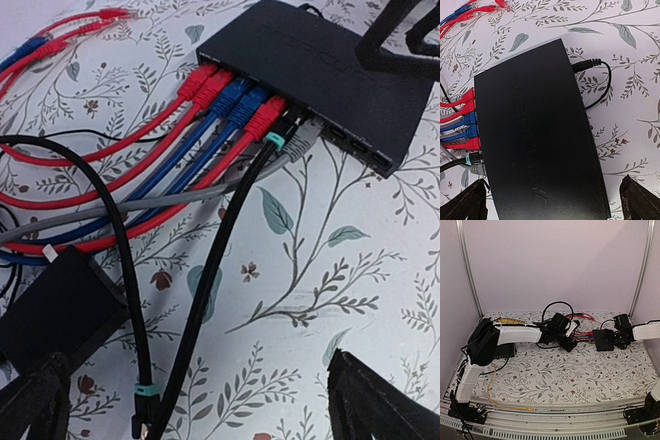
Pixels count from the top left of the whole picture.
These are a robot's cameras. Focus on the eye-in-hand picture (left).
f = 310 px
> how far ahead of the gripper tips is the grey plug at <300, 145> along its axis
116 mm
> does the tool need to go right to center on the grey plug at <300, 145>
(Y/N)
Y
